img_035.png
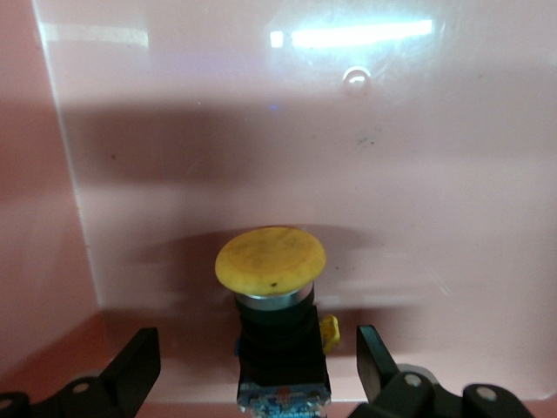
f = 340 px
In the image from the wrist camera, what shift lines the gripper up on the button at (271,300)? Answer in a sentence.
The lateral and vertical move bringing the gripper in line with the button at (271,300) is 0.7 centimeters right and 3.3 centimeters up.
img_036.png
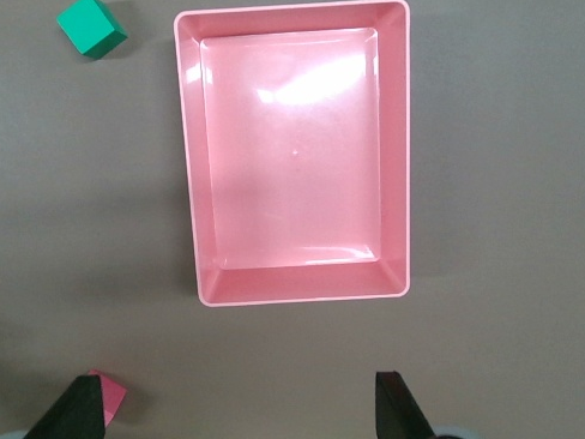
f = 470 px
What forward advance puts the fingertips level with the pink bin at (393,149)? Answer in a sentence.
Along where the gripper points, the separation between its tips and the pink bin at (393,149) is 39.1 centimeters.
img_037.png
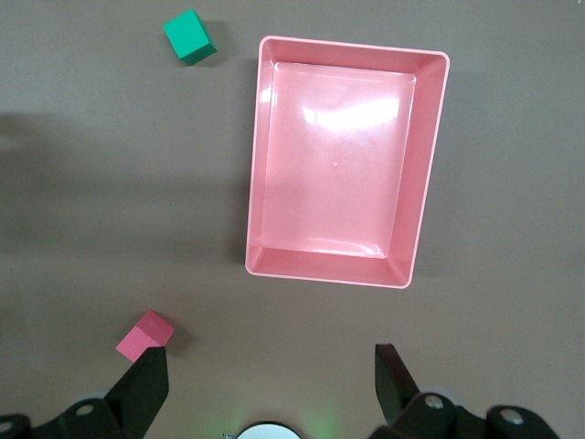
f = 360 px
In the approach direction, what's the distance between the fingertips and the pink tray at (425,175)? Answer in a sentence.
Ignoring sideways offset, the pink tray at (425,175) is ahead of the fingertips along the gripper's axis by 33.2 centimeters.
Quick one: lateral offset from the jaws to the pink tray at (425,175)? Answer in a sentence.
The left/right gap between the gripper fingers and the pink tray at (425,175) measures 19.4 centimeters right.
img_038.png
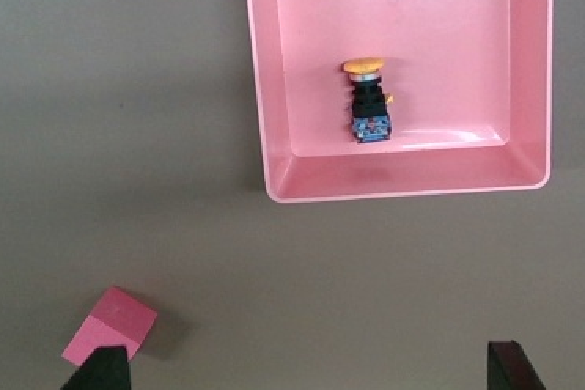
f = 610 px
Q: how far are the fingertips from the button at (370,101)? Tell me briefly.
Distance from the fingertips to the button at (370,101): 41.7 centimeters.
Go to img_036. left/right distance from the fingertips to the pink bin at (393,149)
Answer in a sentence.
The off-center distance of the pink bin at (393,149) from the gripper centerline is 15.9 centimeters right.
